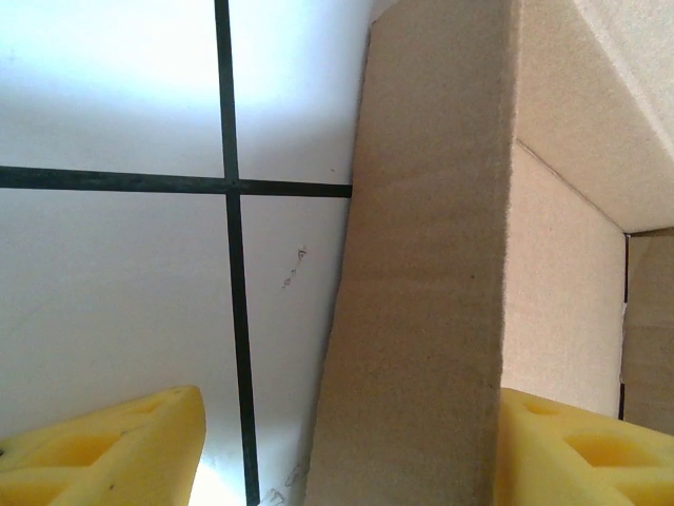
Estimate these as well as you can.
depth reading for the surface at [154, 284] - 91 mm
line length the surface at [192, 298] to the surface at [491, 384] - 67 mm
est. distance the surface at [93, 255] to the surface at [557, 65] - 146 mm
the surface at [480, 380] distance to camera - 78 mm
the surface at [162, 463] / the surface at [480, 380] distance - 62 mm
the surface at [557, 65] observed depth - 135 mm
